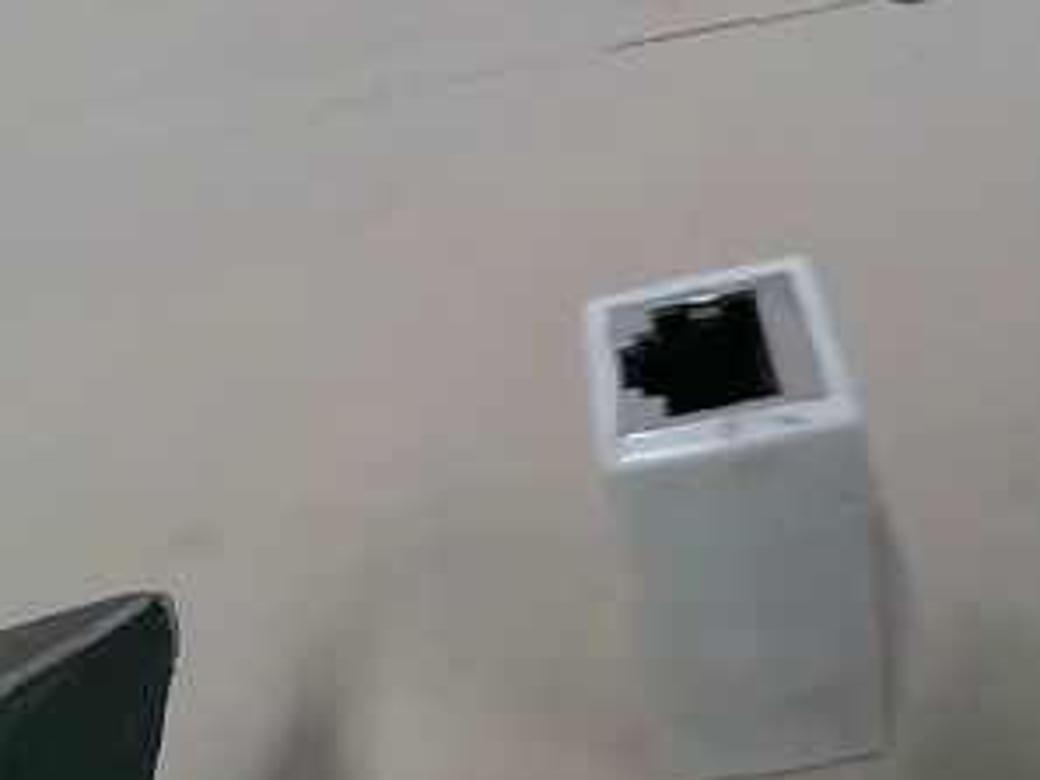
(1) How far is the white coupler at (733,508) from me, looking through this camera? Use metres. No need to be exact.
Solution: 0.09 metres
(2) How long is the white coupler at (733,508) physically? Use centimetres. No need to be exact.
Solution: 4 centimetres
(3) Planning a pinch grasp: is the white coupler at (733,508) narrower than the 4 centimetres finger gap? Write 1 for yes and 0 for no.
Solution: 1
